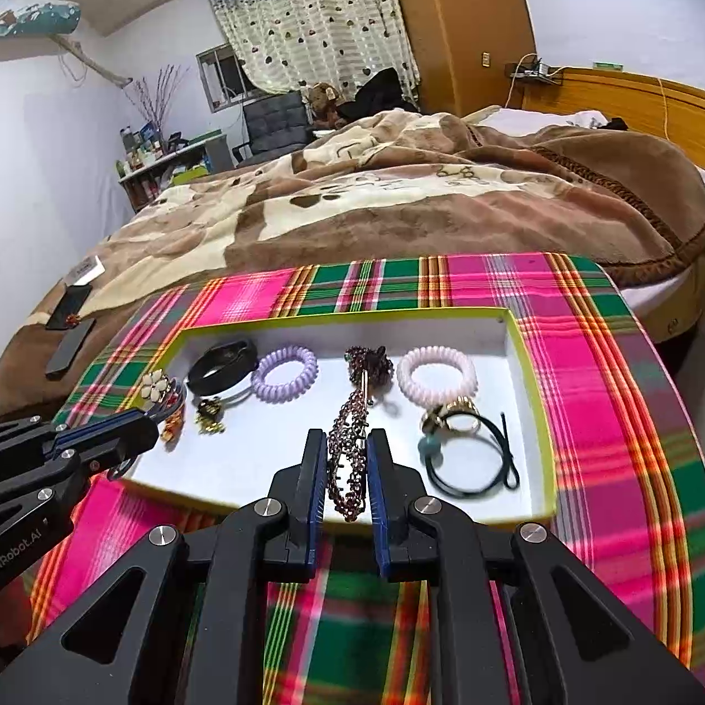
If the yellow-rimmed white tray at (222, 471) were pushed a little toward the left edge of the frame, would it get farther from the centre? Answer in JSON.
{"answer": "yes"}
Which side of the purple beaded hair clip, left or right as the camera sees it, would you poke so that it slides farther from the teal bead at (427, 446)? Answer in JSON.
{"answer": "right"}
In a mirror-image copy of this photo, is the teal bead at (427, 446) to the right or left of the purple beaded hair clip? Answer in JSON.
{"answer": "left"}
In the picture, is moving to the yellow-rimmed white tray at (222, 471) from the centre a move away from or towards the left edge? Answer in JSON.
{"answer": "towards"}
